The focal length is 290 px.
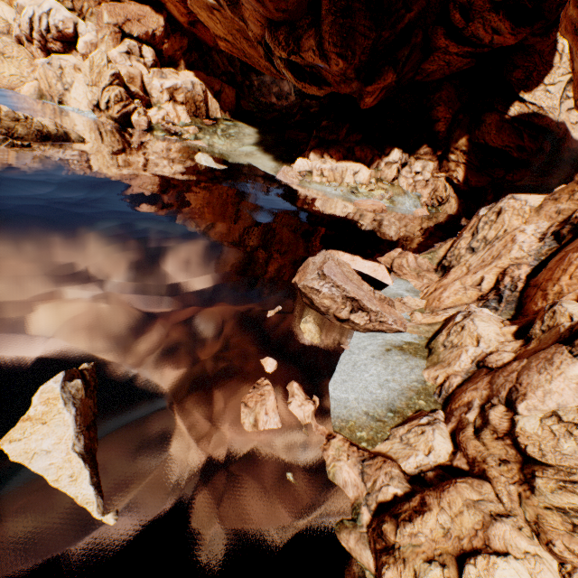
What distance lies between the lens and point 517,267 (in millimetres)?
12773

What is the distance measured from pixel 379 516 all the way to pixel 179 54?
230ft

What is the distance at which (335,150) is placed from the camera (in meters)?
39.7

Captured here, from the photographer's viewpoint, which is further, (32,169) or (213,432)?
(32,169)

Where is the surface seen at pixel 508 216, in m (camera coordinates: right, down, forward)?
(11.58, -3.83, 15.22)

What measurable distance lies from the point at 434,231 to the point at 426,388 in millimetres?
27725

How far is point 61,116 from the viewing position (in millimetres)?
38531

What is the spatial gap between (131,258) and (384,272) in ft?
47.1

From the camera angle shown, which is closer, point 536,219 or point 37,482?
point 37,482

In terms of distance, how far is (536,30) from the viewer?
3166 centimetres

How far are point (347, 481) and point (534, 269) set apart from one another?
12.0m

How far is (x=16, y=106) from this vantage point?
37250mm

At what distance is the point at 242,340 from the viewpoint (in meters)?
10.8

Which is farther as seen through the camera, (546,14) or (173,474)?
(546,14)

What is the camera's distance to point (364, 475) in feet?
23.5

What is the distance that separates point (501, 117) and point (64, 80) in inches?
2497

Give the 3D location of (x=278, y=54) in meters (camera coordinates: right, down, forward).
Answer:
(-1.15, -25.91, 31.95)

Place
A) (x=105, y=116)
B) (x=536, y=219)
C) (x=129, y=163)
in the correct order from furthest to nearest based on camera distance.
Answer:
(x=105, y=116), (x=129, y=163), (x=536, y=219)

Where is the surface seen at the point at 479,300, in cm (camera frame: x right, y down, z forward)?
(865, 51, 1316)

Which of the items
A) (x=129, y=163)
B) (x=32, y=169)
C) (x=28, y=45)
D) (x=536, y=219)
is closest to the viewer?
(x=536, y=219)

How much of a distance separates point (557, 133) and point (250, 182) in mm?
41128

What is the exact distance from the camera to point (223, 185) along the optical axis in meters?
28.3

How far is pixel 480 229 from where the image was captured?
1636cm
